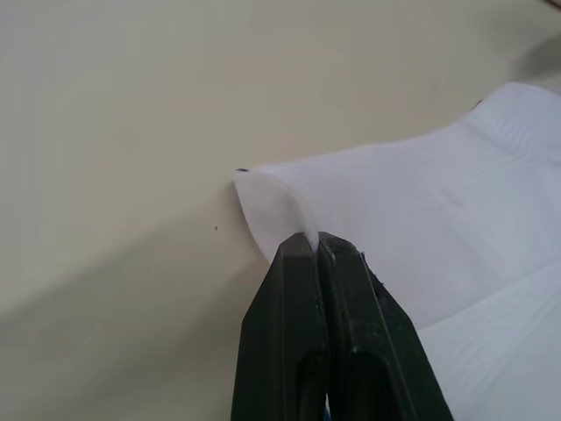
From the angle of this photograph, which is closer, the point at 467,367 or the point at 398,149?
the point at 467,367

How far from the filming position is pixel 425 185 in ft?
0.476

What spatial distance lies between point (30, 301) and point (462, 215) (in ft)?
0.516

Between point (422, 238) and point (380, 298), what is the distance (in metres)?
0.070

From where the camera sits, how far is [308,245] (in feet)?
0.273

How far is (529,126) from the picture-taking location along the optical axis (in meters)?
0.186

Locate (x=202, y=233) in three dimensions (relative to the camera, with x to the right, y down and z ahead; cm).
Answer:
(-2.8, 0.9, 12.3)

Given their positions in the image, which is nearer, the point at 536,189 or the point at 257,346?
the point at 257,346

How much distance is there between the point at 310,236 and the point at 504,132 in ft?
0.494

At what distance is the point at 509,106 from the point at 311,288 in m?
0.198

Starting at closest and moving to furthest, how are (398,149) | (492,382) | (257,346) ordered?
(257,346) < (492,382) < (398,149)

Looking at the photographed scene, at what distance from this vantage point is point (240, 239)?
123 mm

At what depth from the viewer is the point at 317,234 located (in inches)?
3.53

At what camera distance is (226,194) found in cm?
13.2

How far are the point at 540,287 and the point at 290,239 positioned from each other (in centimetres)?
11.0

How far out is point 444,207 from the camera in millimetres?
140

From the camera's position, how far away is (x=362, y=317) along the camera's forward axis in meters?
0.061

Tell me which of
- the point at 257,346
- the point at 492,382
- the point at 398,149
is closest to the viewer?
the point at 257,346

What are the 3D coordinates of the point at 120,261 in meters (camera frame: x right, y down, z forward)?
(-0.053, 0.018, 0.115)

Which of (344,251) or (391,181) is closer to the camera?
(344,251)

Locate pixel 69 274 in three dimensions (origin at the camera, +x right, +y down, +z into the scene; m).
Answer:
(-0.068, 0.021, 0.110)

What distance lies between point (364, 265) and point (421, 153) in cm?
10.4

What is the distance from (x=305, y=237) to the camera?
0.088m
